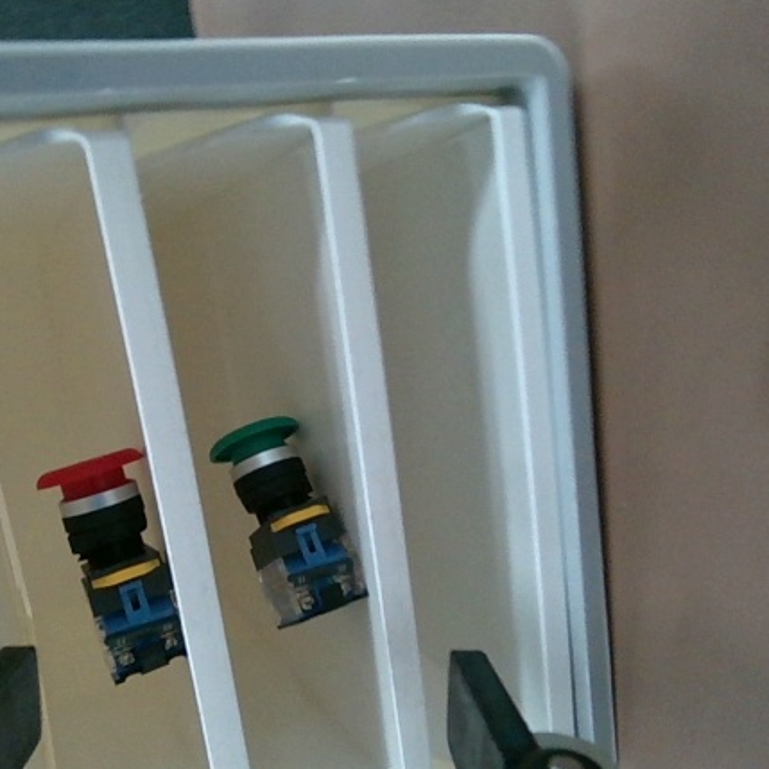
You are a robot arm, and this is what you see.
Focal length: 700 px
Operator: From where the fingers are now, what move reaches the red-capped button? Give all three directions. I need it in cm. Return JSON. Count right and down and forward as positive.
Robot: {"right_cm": -6.0, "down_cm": -3.6, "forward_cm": 9.4}
